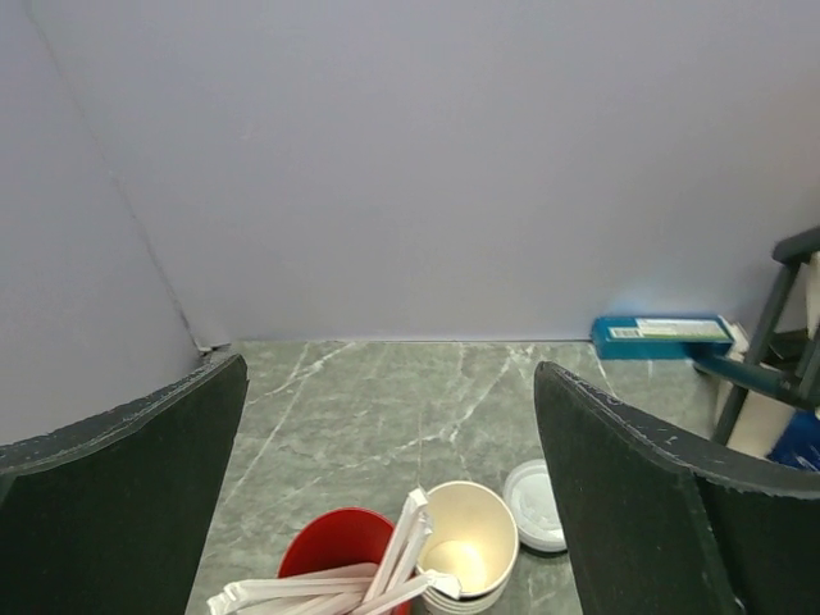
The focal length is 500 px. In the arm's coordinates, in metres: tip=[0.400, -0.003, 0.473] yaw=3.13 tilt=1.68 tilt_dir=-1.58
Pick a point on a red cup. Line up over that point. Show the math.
Red cup: pixel (346, 537)
Spot straight below the gripper: below the picture
Gap right in the picture ≈ -0.044 m
Gap up in the picture ≈ 0.082 m
Picture right, in the arm's axes = (cos(yaw), sin(yaw)) = (cos(3.13), sin(3.13)) = (-1.000, 0.012)
Picture up, in the arm's axes = (-sin(yaw), cos(yaw)) = (-0.012, -1.000)
Move = gap right × picture right + gap up × picture up = -0.044 × (-1.000, 0.012) + 0.082 × (-0.012, -1.000) = (0.043, -0.083) m
Target = tip + move = (0.400, -0.003) + (0.043, -0.083) = (0.443, -0.086) m
Distance to move = √(0.043² + (-0.083)²) = 0.093 m
Lined up before moving (within 0.02 m)? 0.093 ≥ 0.02, so no
